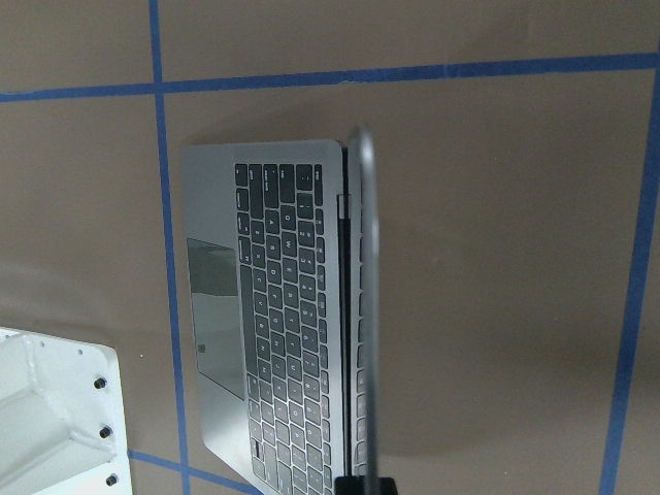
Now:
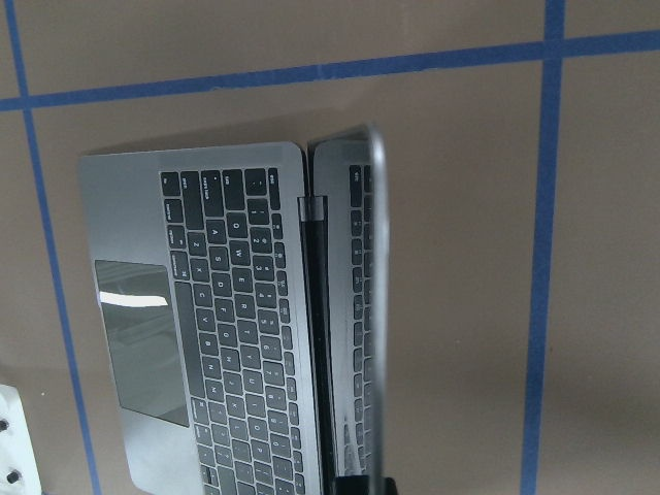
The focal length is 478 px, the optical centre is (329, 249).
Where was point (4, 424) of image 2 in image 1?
[103, 382]
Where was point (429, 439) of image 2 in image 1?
[519, 408]
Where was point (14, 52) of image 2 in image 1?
[153, 42]
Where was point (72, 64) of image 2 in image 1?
[208, 55]
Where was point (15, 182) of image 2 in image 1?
[139, 159]
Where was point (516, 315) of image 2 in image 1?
[614, 295]
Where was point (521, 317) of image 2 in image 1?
[618, 297]
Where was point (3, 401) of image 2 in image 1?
[105, 361]
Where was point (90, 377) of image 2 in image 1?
[191, 341]
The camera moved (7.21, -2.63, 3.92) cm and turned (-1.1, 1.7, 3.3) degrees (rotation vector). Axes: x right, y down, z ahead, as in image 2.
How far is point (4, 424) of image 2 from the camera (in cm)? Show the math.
Match in image 1: (103, 382)
Lens distortion: small
Corrected for the turn = (103, 382) rotated by (1.1, -1.7, -3.3) degrees = (95, 387)
Parallax in x = 95 - 4 = 91 px
Pixels from centre = 95 - 329 = -234 px
Depth = (focal length · move right - pixels from centre · move ahead) / parallax = (478 · 7.21 - (-234) · 3.92) / 91 = (3446.38 - (-917.28)) / 91 = 4363.66 / 91 = 48.0 cm
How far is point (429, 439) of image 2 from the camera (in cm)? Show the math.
Match in image 1: (519, 408)
Lens distortion: small
Corrected for the turn = (519, 408) rotated by (1.1, -1.7, -3.3) degrees = (510, 386)
Parallax in x = 510 - 429 = 81 px
Pixels from centre = 510 - 329 = 181 px
Depth = (focal length · move right - pixels from centre · move ahead) / parallax = (478 · 7.21 - 181 · 3.92) / 81 = (3446.38 - 709.52) / 81 = 2736.86 / 81 = 33.8 cm
